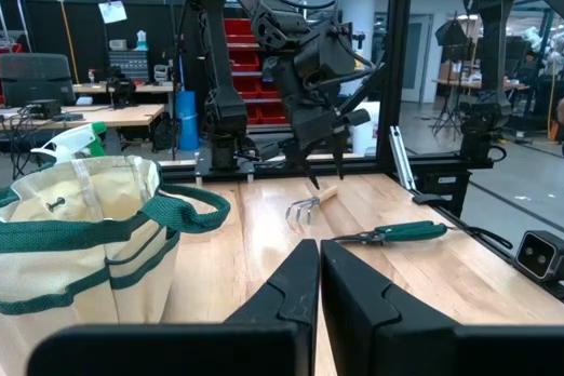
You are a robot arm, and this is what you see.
Question: Does the end effector have to travel left to line up with the bag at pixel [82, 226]?
Answer: Yes

Question: How much more must the gripper move forward for its fingers to be level with the bag?
Answer: 0.103 metres

